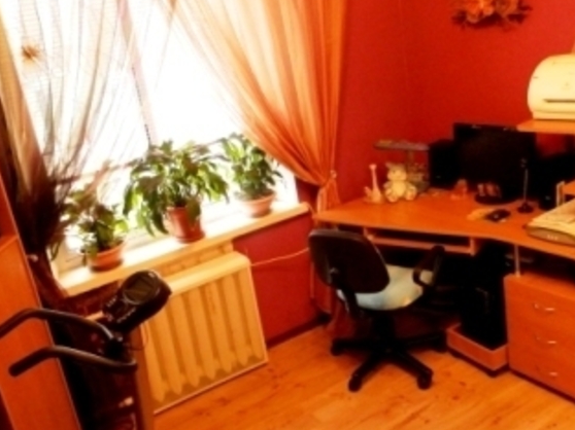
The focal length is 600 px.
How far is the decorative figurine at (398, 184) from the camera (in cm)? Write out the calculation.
Edge pixels: (394, 162), (394, 202)
True size ≈ 23.3 cm
Apparent size = 202 - 162 = 40 px
Distance = focal length × true size / apparent size = 600 × 23.3 / 40 = 349.5 cm
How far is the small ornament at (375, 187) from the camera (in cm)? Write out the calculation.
Edge pixels: (370, 163), (378, 203)
True size ≈ 24.3 cm
Apparent size = √((378 - 370)² + (203 - 163)²) = 41 px
Distance = focal length × true size / apparent size = 600 × 24.3 / 41 = 355.6 cm
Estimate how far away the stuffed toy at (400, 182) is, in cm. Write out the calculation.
Edge pixels: (395, 162), (395, 202)
True size ≈ 23.2 cm
Apparent size = 202 - 162 = 40 px
Distance = focal length × true size / apparent size = 600 × 23.2 / 40 = 348.0 cm
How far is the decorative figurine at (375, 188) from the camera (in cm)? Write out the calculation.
Edge pixels: (370, 164), (378, 203)
True size ≈ 24.0 cm
Apparent size = √((378 - 370)² + (203 - 164)²) = 40 px
Distance = focal length × true size / apparent size = 600 × 24.0 / 40 = 360.0 cm
